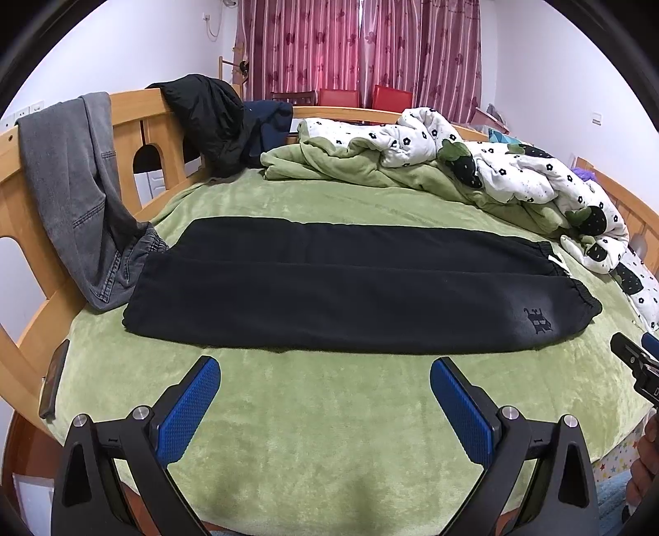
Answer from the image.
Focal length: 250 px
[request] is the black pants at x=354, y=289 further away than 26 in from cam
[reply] no
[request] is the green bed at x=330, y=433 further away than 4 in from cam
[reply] yes
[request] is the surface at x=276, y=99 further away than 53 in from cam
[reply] yes
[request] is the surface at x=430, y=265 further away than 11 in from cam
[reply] yes
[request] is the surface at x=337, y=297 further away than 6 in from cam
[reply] yes
